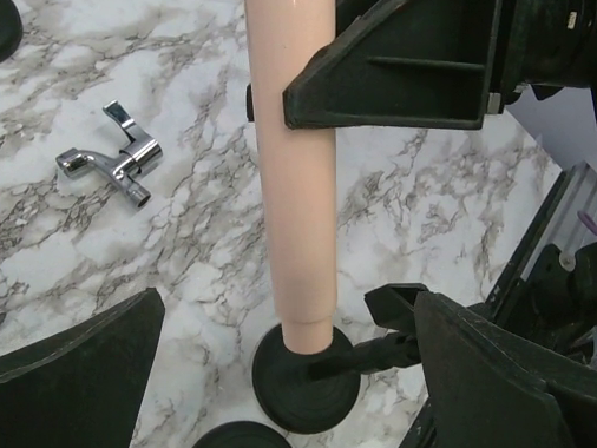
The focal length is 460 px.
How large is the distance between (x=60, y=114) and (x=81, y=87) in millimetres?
39

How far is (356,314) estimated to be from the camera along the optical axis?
49.3cm

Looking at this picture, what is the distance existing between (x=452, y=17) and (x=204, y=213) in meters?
0.33

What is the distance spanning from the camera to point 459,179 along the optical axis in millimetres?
638

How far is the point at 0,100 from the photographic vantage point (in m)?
0.43

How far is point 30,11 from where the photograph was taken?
18.95 inches

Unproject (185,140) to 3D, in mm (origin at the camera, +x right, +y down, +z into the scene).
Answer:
(-118, -87, 493)

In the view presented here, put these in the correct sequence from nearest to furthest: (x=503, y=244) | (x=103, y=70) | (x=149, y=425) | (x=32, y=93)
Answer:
(x=149, y=425) < (x=32, y=93) < (x=103, y=70) < (x=503, y=244)

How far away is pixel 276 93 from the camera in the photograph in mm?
173

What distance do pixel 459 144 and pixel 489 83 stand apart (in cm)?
51.3

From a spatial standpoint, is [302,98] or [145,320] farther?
[302,98]

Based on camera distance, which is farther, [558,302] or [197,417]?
[558,302]

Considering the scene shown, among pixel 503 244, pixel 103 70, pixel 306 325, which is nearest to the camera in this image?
pixel 306 325

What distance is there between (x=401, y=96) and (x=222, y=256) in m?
0.31

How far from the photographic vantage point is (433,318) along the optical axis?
0.13 meters

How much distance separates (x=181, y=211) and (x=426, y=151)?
1.145 ft

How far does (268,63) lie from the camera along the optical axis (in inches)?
6.75

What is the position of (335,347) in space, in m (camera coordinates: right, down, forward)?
(0.037, 0.122, 0.451)

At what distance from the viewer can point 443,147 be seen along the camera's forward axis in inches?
25.57

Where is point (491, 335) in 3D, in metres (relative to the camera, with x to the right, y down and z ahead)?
(0.043, 0.025, 0.101)

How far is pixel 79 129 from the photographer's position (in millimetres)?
453

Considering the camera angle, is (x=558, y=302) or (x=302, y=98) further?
(x=558, y=302)

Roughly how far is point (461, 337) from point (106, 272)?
0.37m
